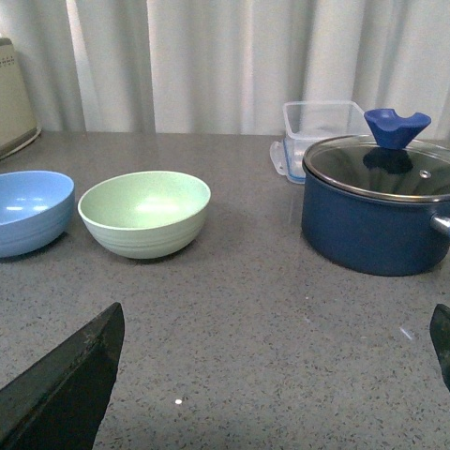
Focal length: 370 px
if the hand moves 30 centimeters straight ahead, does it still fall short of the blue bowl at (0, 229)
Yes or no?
no

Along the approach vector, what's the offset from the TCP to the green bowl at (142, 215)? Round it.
32 centimeters

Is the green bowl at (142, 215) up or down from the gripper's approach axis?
down

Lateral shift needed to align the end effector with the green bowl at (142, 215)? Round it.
13 centimeters left

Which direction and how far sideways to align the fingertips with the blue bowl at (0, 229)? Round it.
23 centimeters left

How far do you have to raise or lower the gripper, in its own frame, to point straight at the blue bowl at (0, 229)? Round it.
10 centimeters down

